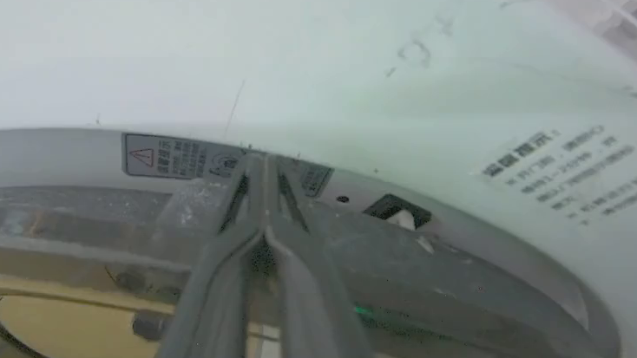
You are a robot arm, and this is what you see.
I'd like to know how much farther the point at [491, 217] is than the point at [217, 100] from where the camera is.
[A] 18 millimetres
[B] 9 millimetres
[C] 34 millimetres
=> C
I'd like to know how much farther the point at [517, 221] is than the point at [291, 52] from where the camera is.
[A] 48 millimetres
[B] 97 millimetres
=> A
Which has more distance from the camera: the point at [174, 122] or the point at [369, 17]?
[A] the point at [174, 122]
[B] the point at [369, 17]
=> A
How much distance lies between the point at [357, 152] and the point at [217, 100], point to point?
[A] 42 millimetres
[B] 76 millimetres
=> A
